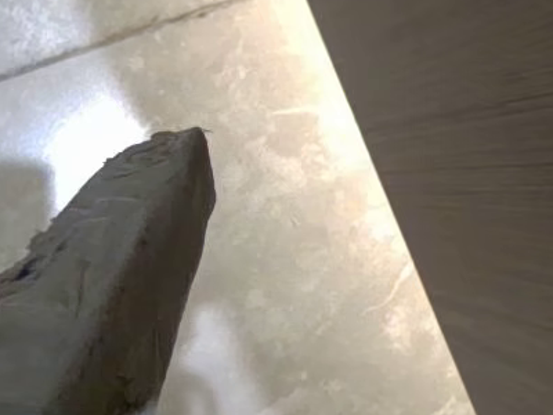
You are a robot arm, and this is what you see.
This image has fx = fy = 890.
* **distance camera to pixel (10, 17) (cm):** 56.8
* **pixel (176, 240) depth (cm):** 11.3
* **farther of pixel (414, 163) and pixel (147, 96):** pixel (147, 96)
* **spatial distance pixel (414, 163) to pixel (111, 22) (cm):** 29.7
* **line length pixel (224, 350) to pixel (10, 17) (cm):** 23.6
